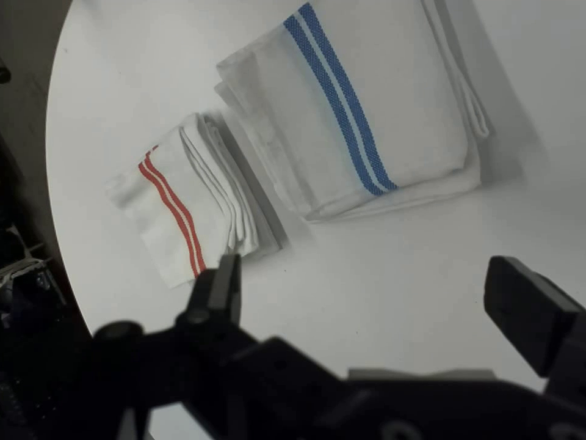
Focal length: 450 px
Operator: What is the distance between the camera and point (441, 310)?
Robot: 400 millimeters
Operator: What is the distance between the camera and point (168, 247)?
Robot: 506 millimeters
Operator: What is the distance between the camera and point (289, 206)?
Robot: 388 millimeters
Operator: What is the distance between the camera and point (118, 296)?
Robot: 661 millimeters
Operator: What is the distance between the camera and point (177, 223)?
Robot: 489 millimeters
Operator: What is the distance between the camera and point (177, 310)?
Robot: 599 millimeters
